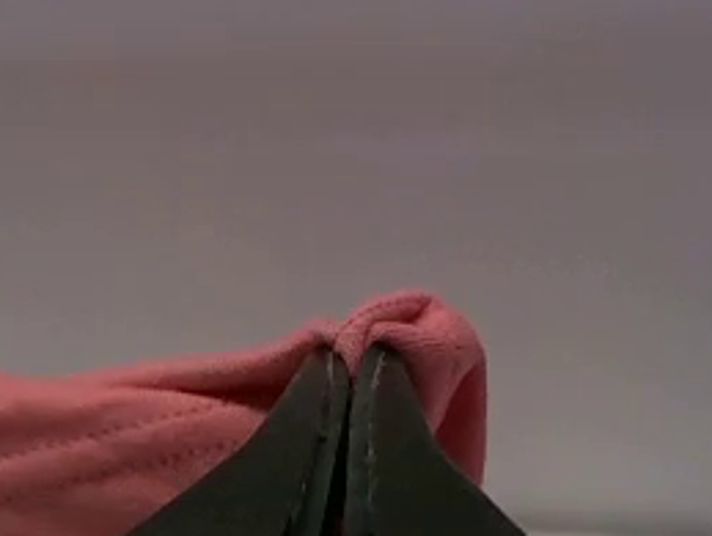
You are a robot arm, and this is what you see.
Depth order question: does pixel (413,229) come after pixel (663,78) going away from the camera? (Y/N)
Y.
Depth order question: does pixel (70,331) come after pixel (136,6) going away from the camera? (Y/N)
Y.
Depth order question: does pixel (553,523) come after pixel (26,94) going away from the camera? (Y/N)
Y.
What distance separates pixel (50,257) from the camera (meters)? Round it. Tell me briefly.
I'd estimate 0.68 metres.
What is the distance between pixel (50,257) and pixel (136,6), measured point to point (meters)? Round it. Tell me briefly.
0.19 metres
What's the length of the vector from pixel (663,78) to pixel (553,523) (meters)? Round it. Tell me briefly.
Straight line: 0.35 metres.
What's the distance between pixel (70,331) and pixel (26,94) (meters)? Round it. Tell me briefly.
I get 0.18 metres.
